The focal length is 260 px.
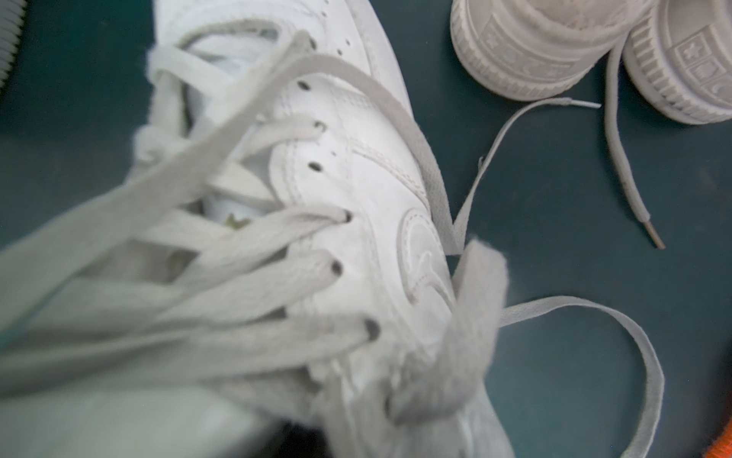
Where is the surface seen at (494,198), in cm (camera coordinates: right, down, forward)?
(7.2, -1.5, 14.7)

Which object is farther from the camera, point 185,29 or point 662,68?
point 662,68

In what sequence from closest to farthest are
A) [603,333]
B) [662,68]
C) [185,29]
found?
[185,29]
[662,68]
[603,333]

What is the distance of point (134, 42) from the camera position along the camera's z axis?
0.14 meters

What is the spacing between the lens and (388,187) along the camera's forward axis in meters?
0.08

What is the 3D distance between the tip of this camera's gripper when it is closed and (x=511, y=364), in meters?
0.10

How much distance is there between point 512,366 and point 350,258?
0.14 m

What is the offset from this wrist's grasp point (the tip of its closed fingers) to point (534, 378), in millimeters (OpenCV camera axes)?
(96, 33, 55)

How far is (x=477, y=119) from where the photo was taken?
0.14 meters

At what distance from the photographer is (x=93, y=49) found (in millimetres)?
144

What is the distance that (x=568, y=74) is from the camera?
4.87 inches

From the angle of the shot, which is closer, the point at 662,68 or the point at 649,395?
the point at 662,68

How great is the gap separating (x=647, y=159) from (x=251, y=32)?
20.6 cm

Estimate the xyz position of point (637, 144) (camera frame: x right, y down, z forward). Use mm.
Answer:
(153, -43, 145)

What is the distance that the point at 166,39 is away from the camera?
0.239 feet

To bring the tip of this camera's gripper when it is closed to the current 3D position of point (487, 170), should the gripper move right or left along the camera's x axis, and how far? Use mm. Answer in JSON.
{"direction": "right", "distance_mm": 67}

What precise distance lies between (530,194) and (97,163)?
24.8 cm

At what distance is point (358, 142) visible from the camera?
0.08 m

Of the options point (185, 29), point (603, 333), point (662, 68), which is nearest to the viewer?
point (185, 29)

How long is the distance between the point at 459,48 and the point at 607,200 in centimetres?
11.6

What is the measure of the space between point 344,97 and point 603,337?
0.19 metres

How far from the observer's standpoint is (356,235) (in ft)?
0.22

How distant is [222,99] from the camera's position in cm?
6.4

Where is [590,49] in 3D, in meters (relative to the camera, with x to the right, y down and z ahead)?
(0.096, -0.071, 0.111)

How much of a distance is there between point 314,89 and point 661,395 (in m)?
0.24

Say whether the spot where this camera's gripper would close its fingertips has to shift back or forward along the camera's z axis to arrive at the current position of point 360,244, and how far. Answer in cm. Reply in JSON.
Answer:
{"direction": "back", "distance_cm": 2.9}
